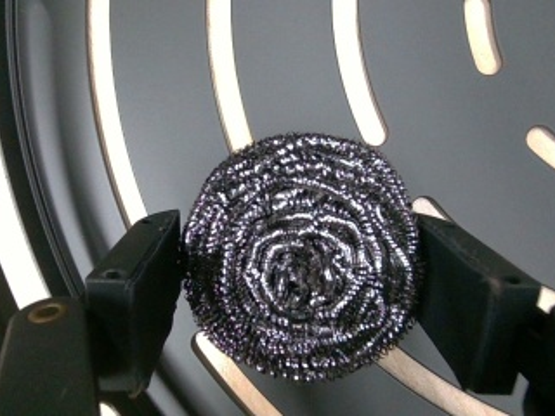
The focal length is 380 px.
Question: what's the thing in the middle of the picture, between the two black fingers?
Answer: it's a round, shiny metal scourer.

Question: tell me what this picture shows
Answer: a coiled metal scourer sits between two black gripper fingers, above a dark grey surface with curved slots in it.

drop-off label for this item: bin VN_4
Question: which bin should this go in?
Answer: bin VN_4

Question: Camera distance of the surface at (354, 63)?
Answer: Roughly 12.1 centimeters from the viewpoint.

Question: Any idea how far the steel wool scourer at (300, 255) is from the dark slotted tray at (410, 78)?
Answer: Just about 8.1 centimeters.

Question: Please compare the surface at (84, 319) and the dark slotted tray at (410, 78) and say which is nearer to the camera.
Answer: It looks like the surface at (84, 319) is nearer.

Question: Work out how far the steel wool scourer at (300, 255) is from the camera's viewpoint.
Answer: About 7.0 centimeters.

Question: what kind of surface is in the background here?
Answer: it's a smooth dark grey surface with long curved slots showing something pale underneath.

